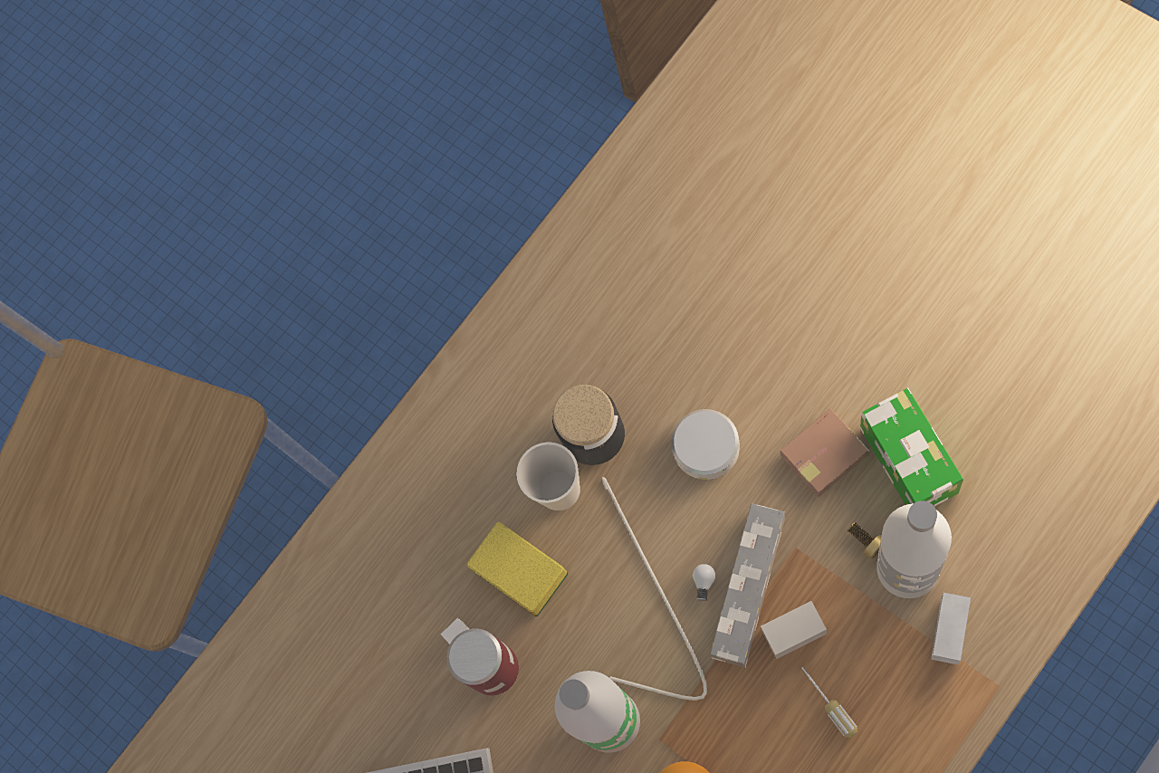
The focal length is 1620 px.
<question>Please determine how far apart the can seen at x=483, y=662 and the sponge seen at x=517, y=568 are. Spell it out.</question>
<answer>Fifteen centimetres.</answer>
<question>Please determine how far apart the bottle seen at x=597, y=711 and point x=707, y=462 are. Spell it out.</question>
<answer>Thirty-nine centimetres.</answer>
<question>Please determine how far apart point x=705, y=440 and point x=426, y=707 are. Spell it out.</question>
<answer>Forty-eight centimetres.</answer>
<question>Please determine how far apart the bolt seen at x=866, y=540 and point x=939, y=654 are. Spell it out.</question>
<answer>Sixteen centimetres.</answer>
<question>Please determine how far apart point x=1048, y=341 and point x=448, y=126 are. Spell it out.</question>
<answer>One hundred fifty-nine centimetres.</answer>
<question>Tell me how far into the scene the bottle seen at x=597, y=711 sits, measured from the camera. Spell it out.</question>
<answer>One hundred seventy-six centimetres.</answer>
